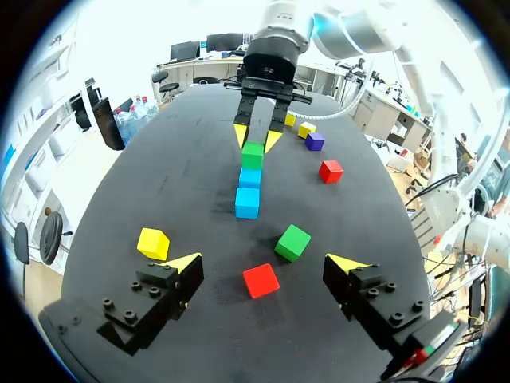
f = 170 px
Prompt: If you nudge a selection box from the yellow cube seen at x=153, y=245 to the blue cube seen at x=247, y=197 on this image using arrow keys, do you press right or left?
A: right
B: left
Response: A

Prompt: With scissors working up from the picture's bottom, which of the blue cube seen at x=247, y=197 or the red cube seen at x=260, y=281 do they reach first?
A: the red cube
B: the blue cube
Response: A

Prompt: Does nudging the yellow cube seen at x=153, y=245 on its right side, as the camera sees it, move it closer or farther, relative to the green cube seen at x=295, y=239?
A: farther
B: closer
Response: A

